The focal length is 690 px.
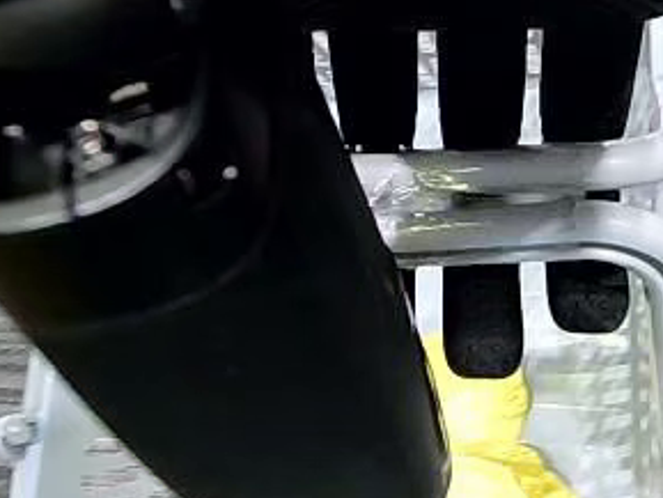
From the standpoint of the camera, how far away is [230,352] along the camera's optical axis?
0.068 m

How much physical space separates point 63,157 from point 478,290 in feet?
0.291

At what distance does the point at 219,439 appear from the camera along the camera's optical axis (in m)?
0.077

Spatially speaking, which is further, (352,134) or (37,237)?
(352,134)

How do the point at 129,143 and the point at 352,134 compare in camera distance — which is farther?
the point at 352,134

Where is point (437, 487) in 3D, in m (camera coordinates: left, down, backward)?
(-0.016, 0.036, -0.103)

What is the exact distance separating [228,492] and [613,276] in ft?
0.272

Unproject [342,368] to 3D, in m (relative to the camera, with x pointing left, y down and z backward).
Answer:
(-0.001, 0.013, -0.076)

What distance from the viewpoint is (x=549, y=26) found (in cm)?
10.2

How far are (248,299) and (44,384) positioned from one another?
0.282 m

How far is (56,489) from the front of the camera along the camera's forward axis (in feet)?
1.033

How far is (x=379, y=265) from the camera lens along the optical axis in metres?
0.077

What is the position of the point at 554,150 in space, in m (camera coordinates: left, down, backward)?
(-0.034, -0.015, -0.102)

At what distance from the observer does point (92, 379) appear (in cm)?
6.9

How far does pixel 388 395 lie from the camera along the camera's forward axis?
83mm

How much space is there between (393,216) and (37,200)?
5.9 cm

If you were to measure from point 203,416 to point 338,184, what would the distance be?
1.08 inches

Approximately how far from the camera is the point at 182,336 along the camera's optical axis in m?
0.065

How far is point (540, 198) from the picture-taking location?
104 millimetres
